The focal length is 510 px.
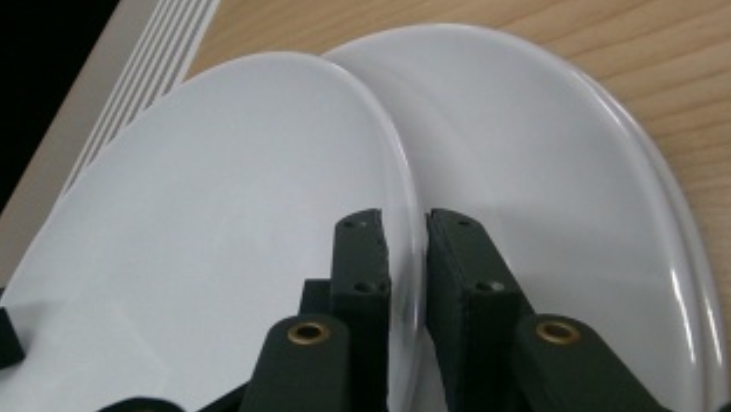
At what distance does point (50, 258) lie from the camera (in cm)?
20.4

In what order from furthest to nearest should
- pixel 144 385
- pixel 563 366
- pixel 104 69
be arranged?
pixel 104 69 > pixel 144 385 > pixel 563 366

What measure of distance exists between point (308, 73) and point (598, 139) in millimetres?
92

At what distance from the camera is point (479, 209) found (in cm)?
11.5

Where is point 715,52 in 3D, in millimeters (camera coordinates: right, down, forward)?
(80, -35, 117)

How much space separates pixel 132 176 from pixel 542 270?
0.549 feet

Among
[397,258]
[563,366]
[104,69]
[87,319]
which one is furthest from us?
[104,69]

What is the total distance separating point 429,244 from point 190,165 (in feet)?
0.426

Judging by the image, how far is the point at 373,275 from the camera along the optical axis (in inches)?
3.07

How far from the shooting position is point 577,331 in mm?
67

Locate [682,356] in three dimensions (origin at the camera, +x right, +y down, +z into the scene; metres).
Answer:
(0.048, 0.023, 0.076)

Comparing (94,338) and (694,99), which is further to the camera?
(94,338)

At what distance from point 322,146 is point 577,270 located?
0.292 feet

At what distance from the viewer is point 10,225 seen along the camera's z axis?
49.3 cm

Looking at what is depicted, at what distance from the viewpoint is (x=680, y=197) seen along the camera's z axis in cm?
9.6

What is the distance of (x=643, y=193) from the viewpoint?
0.090 m

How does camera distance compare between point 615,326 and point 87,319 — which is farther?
point 87,319

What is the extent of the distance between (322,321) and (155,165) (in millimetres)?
156

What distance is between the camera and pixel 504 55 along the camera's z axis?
0.449ft

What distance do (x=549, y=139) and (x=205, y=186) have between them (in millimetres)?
127

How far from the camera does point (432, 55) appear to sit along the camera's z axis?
6.40 inches

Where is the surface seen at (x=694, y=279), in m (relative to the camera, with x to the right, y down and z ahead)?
(0.054, 0.012, 0.084)

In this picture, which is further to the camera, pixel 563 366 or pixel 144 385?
pixel 144 385
